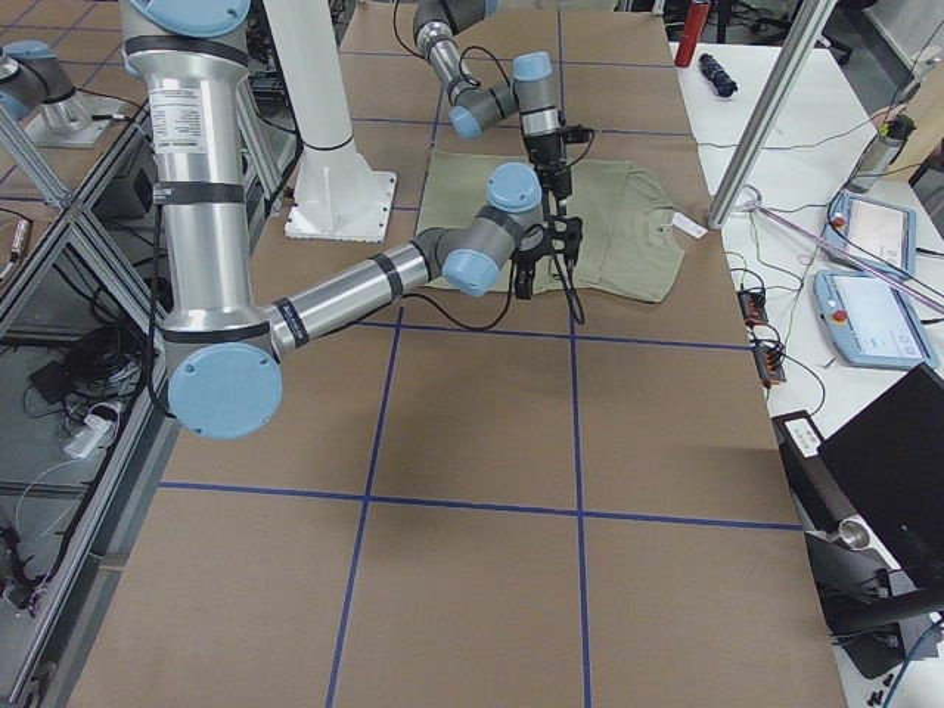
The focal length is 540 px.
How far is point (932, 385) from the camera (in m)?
0.774
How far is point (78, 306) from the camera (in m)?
2.184
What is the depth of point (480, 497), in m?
1.021
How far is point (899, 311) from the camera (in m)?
1.383
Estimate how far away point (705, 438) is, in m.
1.090
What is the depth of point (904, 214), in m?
1.597
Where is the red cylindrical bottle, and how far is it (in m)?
(695, 22), 1.977 m
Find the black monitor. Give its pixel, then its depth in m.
(888, 459), 0.865 m
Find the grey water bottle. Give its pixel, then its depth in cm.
(884, 149), 156.6 cm
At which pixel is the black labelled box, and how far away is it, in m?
(823, 508), 1.065 m
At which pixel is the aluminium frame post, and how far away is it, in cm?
(809, 24), 102.1 cm
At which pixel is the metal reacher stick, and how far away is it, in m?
(841, 251), 1.501 m
